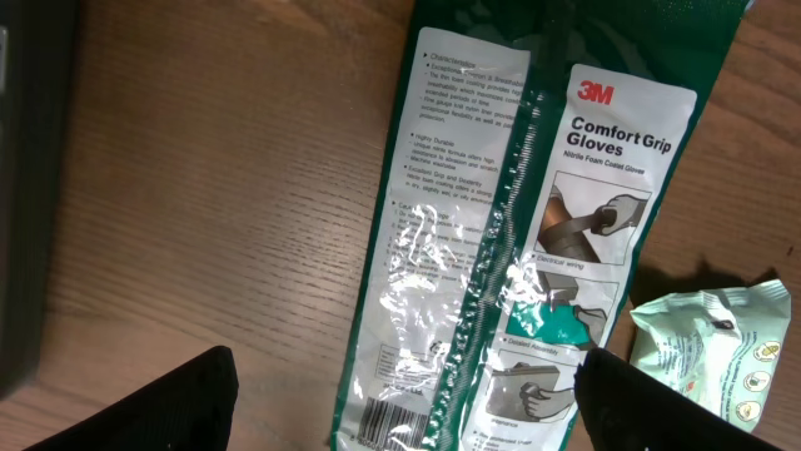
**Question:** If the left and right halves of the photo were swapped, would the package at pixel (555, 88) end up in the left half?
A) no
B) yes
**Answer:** B)

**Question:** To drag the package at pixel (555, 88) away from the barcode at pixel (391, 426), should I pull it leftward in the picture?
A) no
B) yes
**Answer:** A)

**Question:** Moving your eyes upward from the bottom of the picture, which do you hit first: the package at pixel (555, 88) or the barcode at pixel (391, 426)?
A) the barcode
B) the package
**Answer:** A)

